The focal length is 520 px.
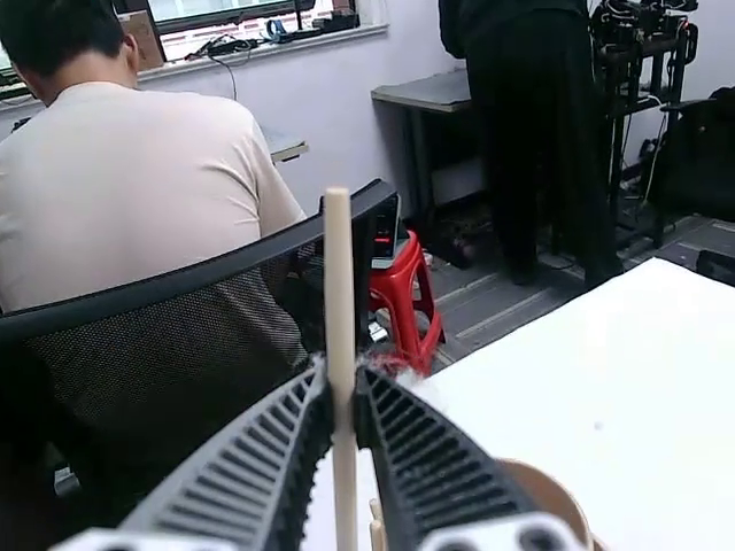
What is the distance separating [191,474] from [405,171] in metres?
1.997

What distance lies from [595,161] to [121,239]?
4.161 feet

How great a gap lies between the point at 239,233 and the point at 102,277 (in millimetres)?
170

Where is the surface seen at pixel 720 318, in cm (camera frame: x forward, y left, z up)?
(54.8, -38.2, -5.2)

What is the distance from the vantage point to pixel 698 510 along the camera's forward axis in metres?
0.384

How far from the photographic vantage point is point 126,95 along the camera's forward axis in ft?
2.295

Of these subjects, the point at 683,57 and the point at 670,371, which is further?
the point at 683,57

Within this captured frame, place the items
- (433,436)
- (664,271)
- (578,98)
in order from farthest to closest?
(578,98) > (664,271) > (433,436)

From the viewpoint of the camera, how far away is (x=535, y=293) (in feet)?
5.309

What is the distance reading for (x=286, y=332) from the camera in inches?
25.48

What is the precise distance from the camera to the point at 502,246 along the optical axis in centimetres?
171.4

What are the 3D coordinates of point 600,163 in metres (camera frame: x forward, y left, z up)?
(1.456, -0.677, 0.294)

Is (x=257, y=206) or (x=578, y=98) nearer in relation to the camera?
(x=257, y=206)

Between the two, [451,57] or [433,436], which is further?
[451,57]

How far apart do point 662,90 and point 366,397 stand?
1.836m

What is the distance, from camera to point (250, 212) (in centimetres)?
71.0

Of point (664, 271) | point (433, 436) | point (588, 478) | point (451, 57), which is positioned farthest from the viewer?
point (451, 57)

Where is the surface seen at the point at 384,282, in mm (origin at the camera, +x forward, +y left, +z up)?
(1238, -66, -33)

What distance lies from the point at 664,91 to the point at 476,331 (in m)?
0.937

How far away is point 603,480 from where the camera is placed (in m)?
0.415

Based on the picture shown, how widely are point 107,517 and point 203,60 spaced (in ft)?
4.365

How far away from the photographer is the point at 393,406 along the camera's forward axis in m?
0.108

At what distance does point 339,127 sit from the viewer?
1.827m
